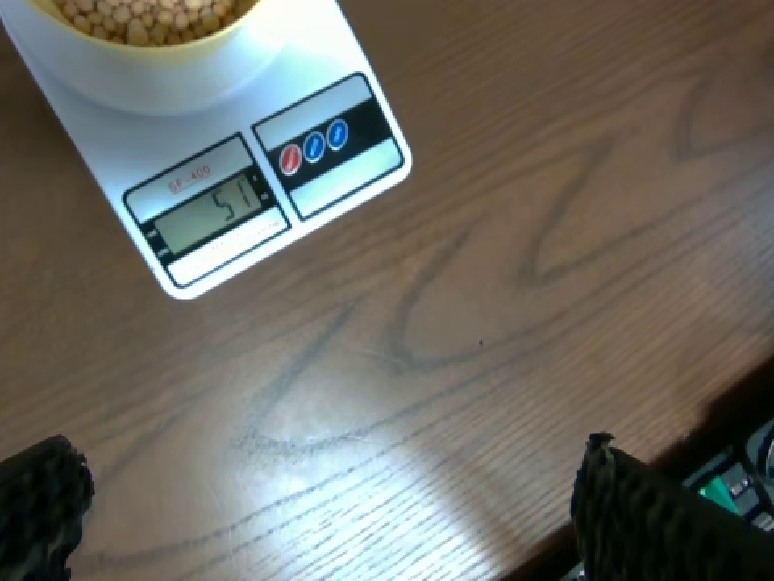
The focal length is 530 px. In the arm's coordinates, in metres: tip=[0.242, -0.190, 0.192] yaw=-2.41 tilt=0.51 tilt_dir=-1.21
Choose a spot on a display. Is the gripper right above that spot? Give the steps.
Display: at (223, 207)
Spot straight below the gripper: (261, 356)
Gap right in the picture ≈ -0.022 m
Gap up in the picture ≈ 0.079 m
Picture right, in the arm's axes = (cos(yaw), sin(yaw)) = (cos(-2.41), sin(-2.41)) = (-0.744, -0.668)
Picture up, in the arm's axes = (-sin(yaw), cos(yaw)) = (0.668, -0.744)
Move = gap right × picture right + gap up × picture up = -0.022 × (-0.744, -0.668) + 0.079 × (0.668, -0.744) = (0.069, -0.044) m
Goal = tip + move = (0.242, -0.190) + (0.069, -0.044) = (0.311, -0.234) m
Distance to move = √(0.069² + (-0.044)²) = 0.082 m
Lined up (within 0.02 m)? 0.082 ≥ 0.02, so no
